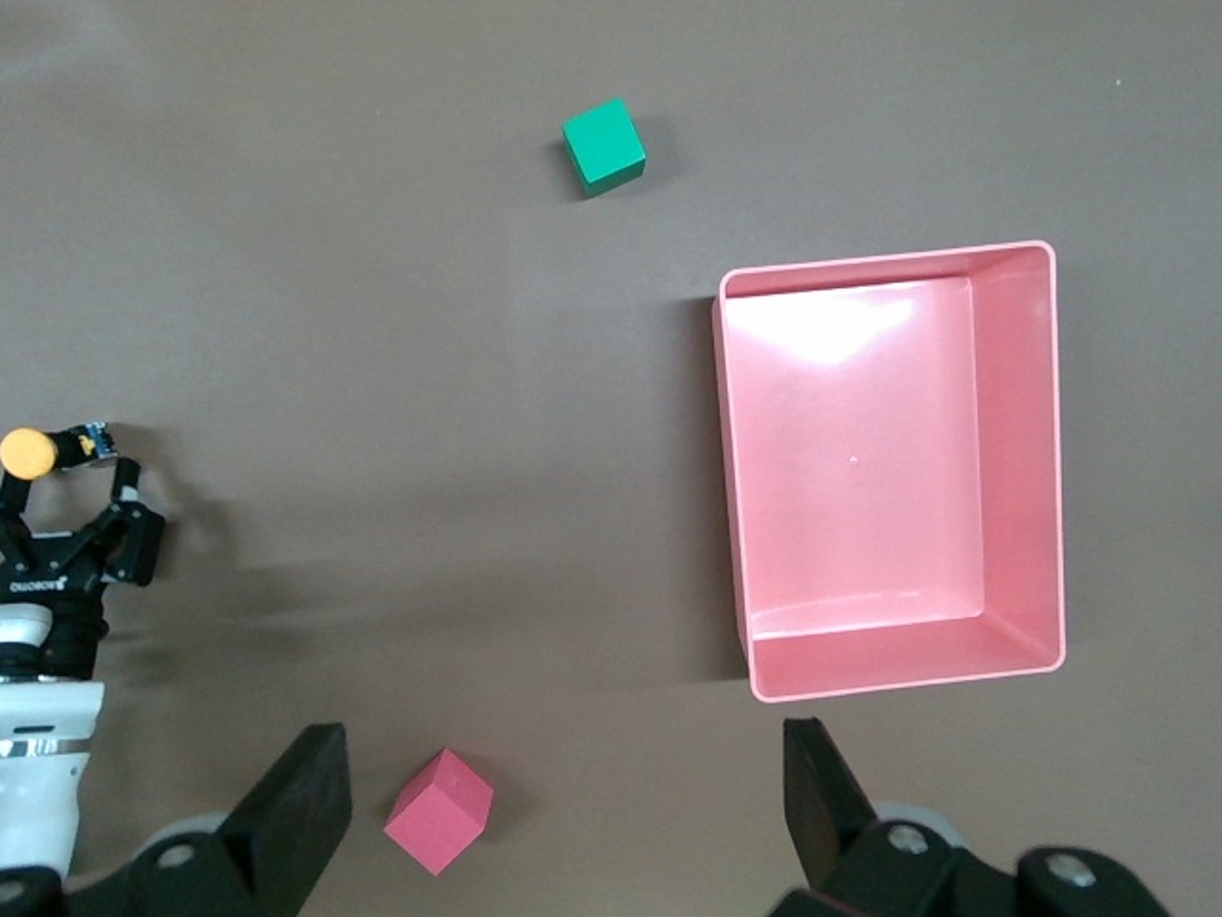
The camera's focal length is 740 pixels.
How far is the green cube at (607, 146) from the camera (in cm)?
54.7
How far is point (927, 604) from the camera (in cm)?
65.5
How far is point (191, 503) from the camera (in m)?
0.626
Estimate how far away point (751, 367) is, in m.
0.622
